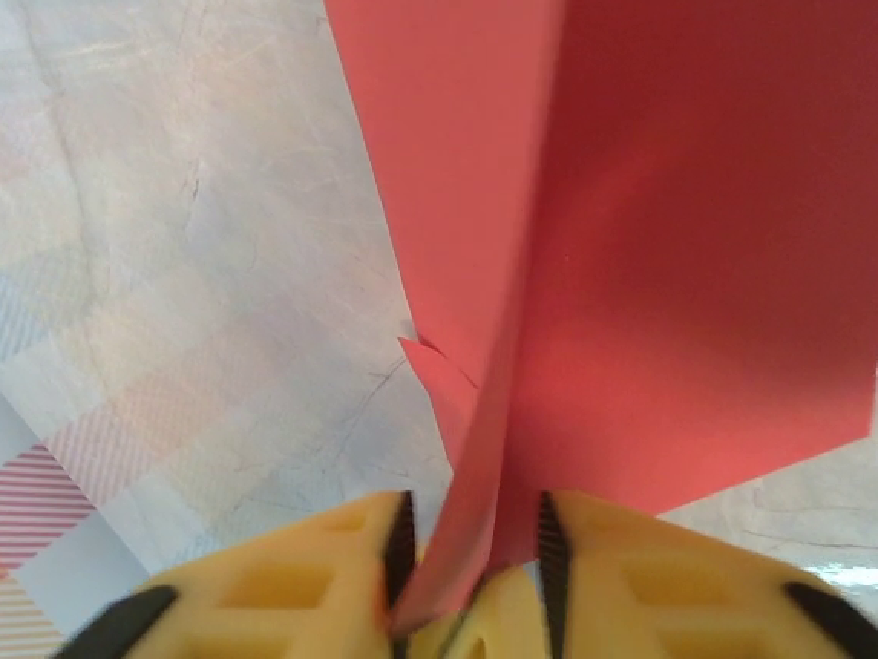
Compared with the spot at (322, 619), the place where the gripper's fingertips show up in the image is higher.
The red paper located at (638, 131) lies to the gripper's right.
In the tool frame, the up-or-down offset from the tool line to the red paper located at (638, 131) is 2.1 in up.
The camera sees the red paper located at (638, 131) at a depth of 3.6 in.
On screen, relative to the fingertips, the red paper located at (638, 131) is higher.
